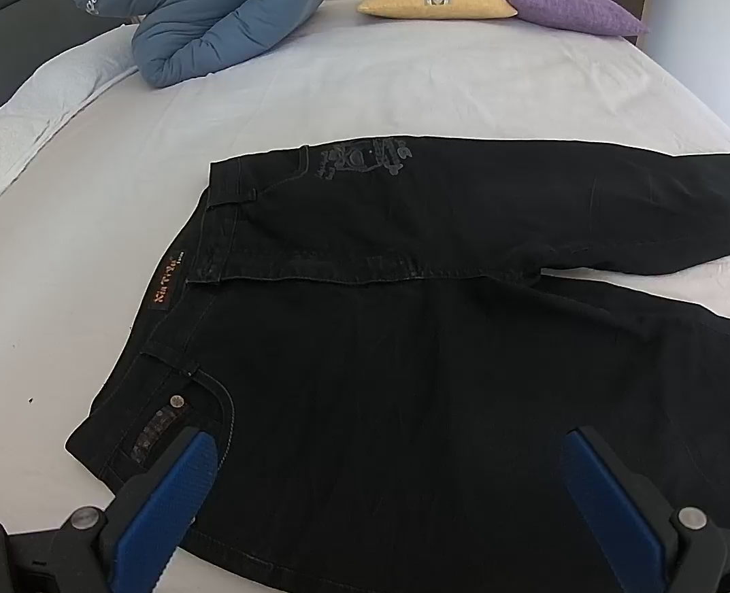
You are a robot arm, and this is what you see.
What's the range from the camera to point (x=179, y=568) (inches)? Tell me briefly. The camera is 9 in from point (x=179, y=568).
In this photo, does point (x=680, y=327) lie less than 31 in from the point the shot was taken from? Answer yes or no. Yes.
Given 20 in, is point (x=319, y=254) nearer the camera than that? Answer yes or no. Yes.
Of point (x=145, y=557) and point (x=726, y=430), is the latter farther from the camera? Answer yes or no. Yes.
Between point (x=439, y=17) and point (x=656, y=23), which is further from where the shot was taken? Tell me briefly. Looks like point (x=656, y=23).
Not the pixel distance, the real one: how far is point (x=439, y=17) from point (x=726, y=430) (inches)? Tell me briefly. 47 in or so.
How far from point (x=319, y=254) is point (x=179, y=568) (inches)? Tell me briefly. 12 in
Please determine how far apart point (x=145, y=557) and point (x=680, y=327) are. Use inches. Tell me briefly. My estimate is 17 in.
